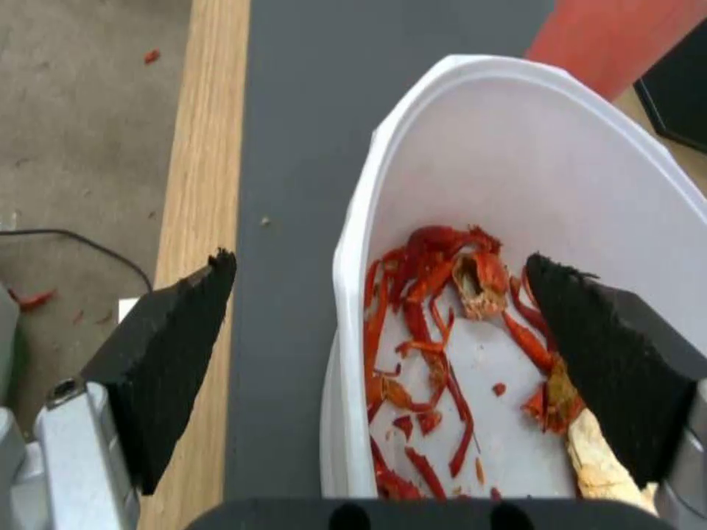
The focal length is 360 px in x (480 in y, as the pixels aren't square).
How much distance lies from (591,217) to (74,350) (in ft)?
3.126

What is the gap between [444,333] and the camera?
0.210 metres

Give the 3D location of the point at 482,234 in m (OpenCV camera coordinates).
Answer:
(0.080, -0.014, 0.223)

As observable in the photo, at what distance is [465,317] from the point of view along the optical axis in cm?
22.0

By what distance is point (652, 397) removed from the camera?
0.078 m

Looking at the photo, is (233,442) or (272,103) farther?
(272,103)

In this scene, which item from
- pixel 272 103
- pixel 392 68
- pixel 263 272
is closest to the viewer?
pixel 263 272

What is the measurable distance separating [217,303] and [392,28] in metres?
0.268

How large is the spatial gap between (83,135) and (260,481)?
1.099 meters

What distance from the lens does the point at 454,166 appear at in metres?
0.194

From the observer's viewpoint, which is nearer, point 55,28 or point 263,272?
point 263,272

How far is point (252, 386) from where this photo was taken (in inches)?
6.65

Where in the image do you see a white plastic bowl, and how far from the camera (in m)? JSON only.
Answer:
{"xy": [553, 163], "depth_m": 0.194}

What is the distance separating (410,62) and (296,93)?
0.111 meters

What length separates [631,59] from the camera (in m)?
0.221

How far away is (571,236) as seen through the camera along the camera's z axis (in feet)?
0.679

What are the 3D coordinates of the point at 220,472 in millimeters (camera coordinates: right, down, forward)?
(-57, 66, 152)

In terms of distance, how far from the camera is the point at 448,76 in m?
0.147
